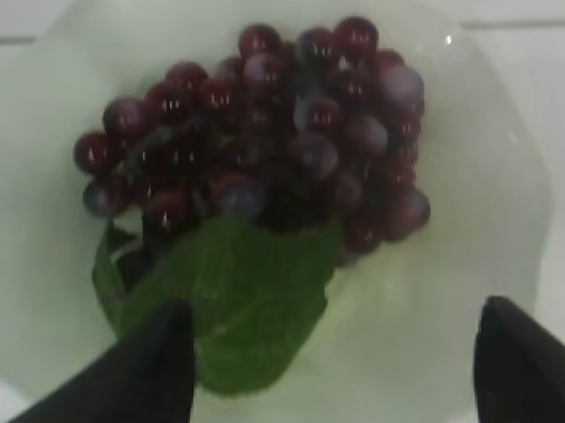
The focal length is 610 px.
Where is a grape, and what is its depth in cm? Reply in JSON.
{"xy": [98, 151], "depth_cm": 24.4}
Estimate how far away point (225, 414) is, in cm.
24.1
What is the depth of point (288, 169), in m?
0.245
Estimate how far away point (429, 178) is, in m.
0.285
